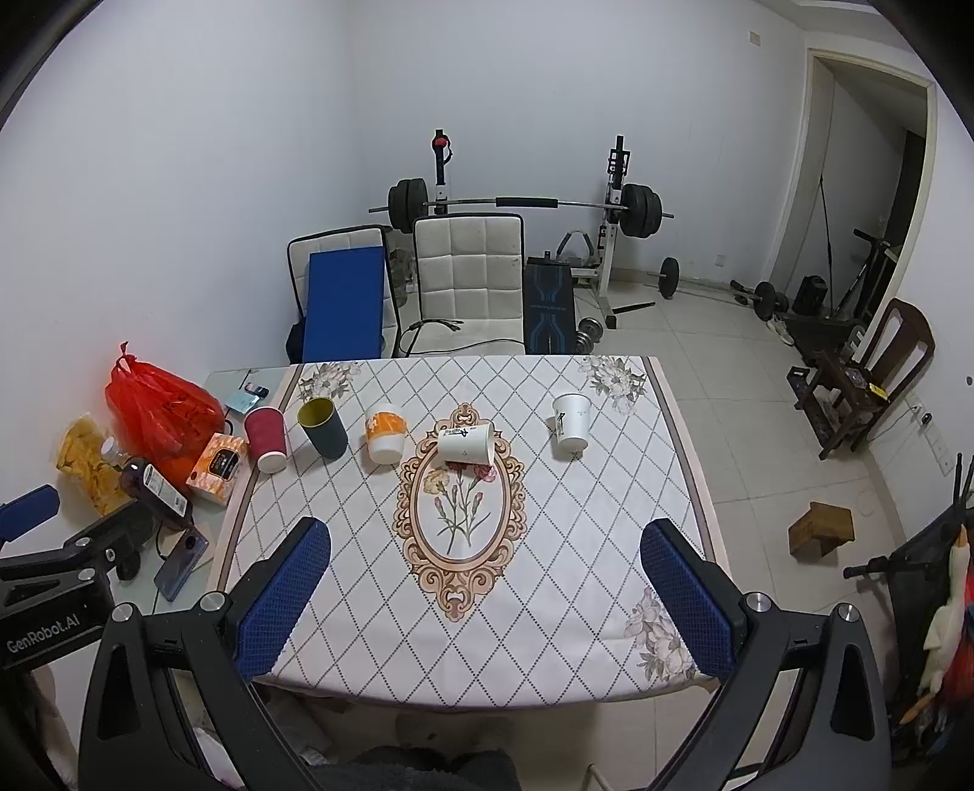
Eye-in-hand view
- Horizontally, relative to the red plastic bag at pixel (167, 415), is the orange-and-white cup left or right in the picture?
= right
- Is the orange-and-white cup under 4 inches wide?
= Yes
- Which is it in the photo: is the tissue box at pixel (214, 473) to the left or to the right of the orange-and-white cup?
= left
